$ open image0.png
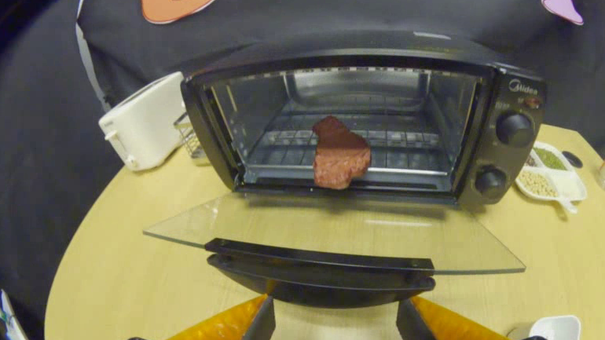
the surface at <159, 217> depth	362 mm
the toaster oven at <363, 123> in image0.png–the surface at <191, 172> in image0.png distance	318 mm
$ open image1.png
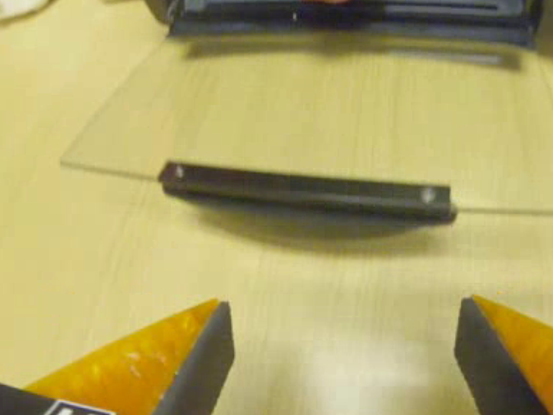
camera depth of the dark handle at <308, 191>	204 mm
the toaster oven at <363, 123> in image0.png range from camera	375 mm
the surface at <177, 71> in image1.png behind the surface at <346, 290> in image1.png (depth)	125 mm
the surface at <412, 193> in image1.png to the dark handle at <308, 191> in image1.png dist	46 mm
